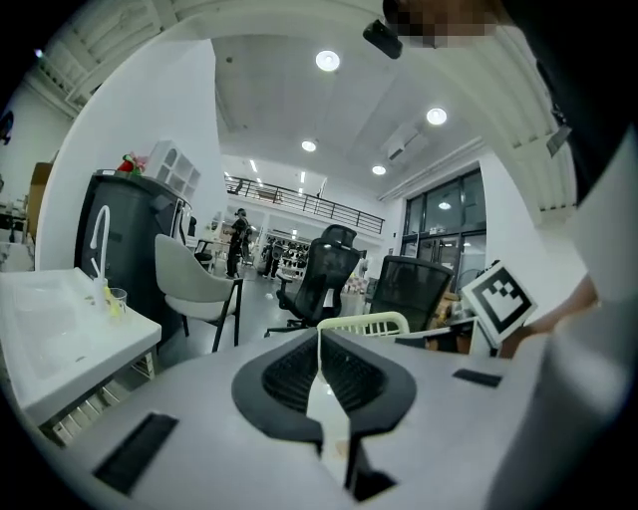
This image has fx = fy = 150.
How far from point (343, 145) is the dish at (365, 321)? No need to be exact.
about 696 cm
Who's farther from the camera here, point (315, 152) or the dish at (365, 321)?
point (315, 152)
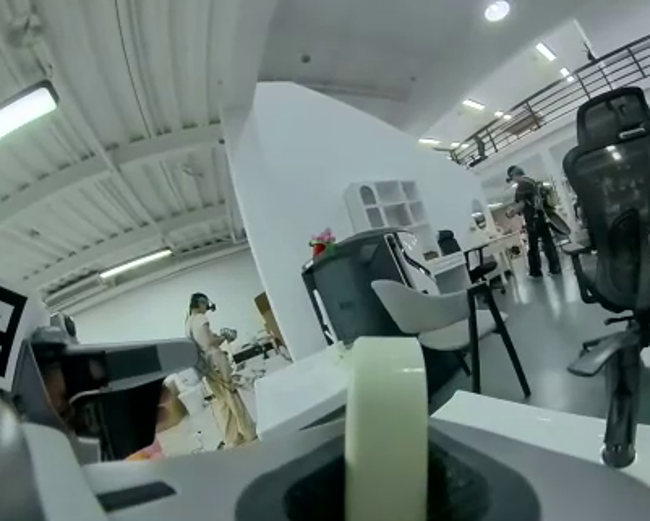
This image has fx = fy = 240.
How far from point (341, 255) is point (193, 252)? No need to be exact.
about 410 cm
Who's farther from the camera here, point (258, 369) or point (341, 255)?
point (258, 369)
